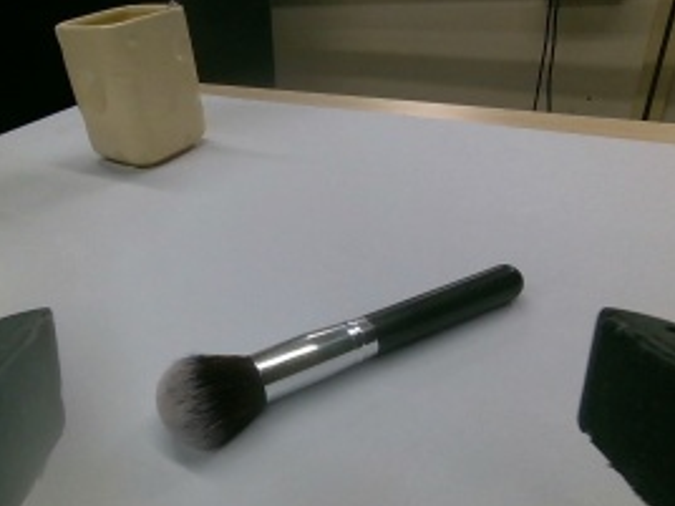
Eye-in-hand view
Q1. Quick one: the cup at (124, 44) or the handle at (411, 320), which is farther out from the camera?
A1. the cup

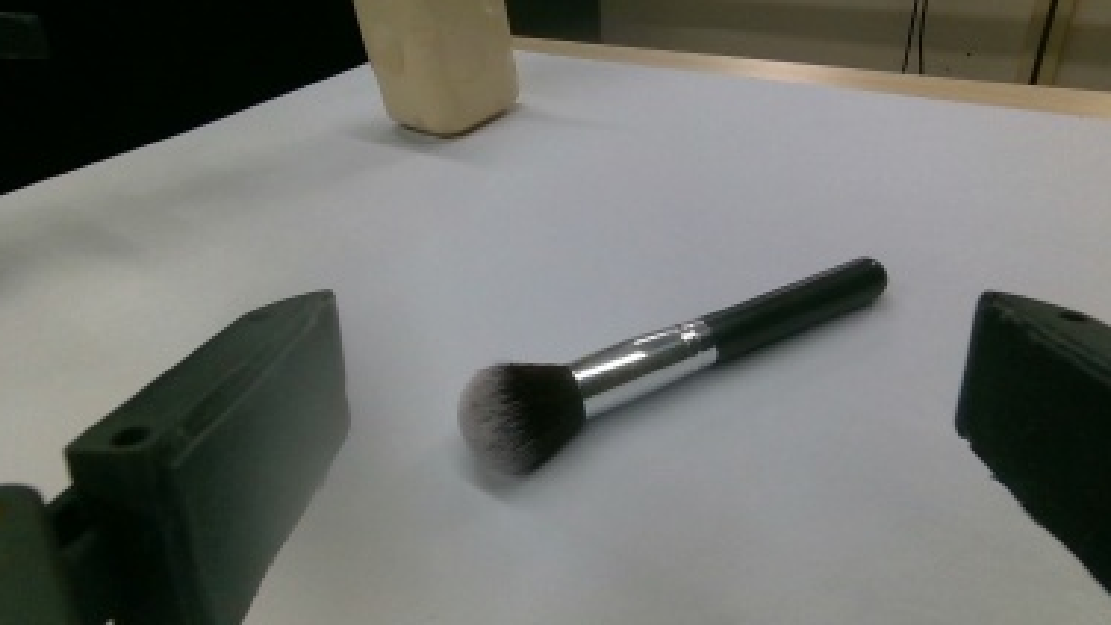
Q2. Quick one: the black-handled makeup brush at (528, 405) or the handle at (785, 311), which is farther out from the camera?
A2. the handle

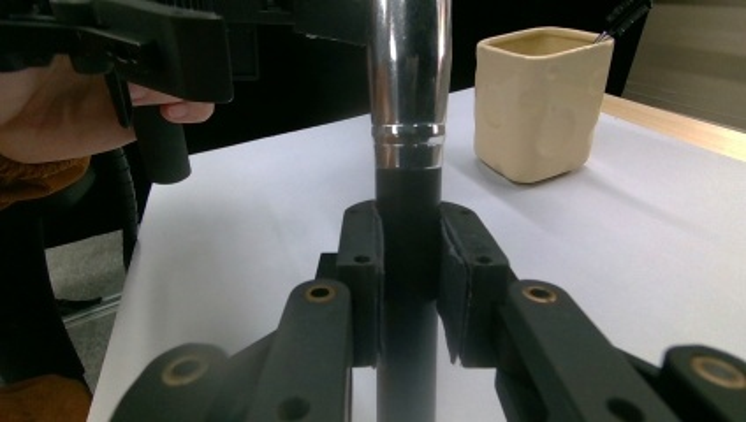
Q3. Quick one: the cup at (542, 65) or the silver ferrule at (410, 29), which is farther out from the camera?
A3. the cup

